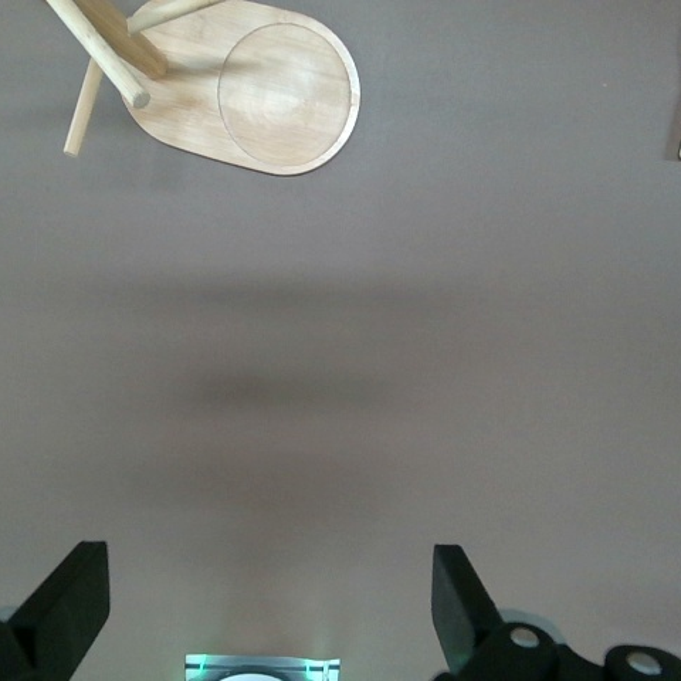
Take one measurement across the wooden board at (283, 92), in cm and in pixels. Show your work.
True span ≈ 17.2 cm
Endpoints: (169, 65), (358, 111)
Span in pixels = √((358 - 169)² + (111 - 65)²) = 195 px
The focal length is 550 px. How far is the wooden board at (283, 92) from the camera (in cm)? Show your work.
Distance from the camera = focal length · true span / span in pixels = 550 · 17.2 / 195 = 48.5 cm
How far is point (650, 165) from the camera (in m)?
0.523
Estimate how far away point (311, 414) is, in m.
0.592
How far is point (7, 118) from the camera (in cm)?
49.9
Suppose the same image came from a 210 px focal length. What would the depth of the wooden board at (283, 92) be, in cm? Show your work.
Distance from the camera = focal length · true span / span in pixels = 210 · 17.2 / 195 = 18.5 cm
